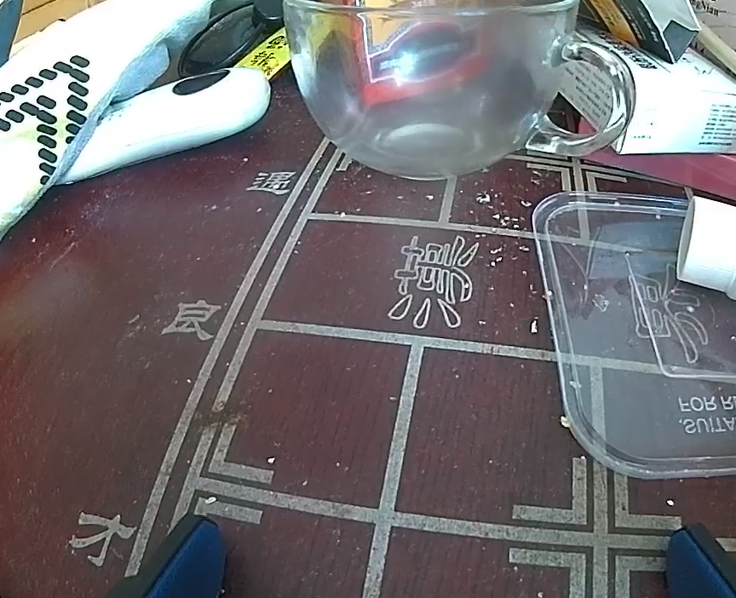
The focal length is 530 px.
Tell me whether pixel (567, 403) is closer to the camera than pixel (665, 562). Return JSON.
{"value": false}

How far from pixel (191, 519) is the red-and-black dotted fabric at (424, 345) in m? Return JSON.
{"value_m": null}

Find the dark red wooden tabletop. Give the pixel, then the depth in m. Return JSON.
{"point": [468, 422], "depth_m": 0.153}

